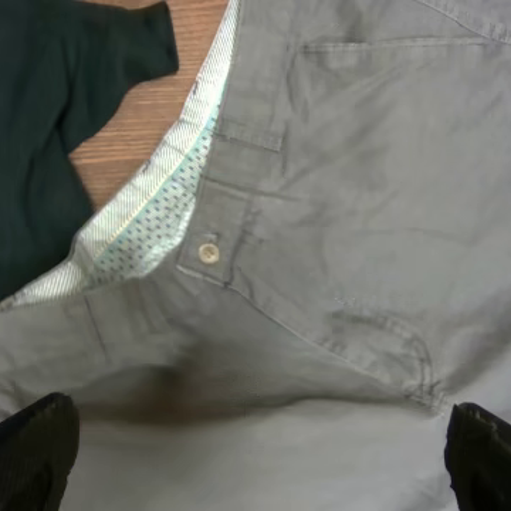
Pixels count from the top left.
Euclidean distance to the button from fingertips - 24.2 cm
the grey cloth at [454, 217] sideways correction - 14.3 cm right
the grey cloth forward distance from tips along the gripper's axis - 25.7 cm
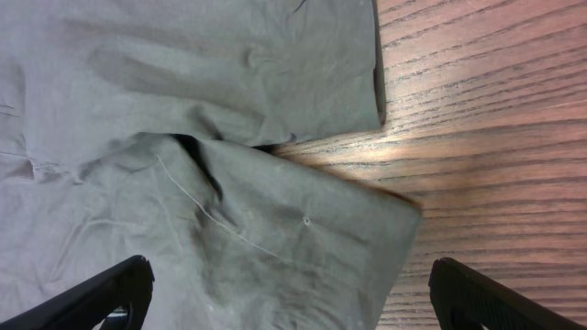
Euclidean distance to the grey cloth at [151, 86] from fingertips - 17.0 cm
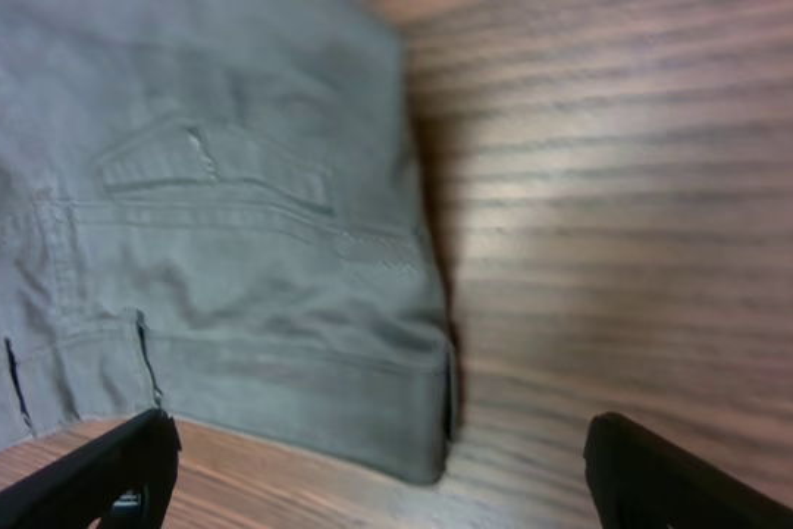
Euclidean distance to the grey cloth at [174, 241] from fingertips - 15.1 cm
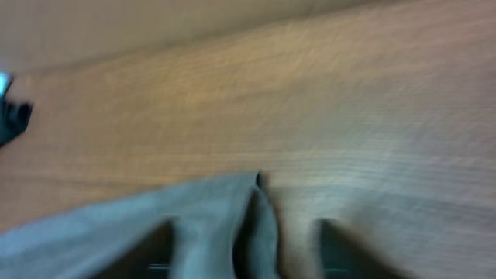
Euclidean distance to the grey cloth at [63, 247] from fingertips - 24.9 cm
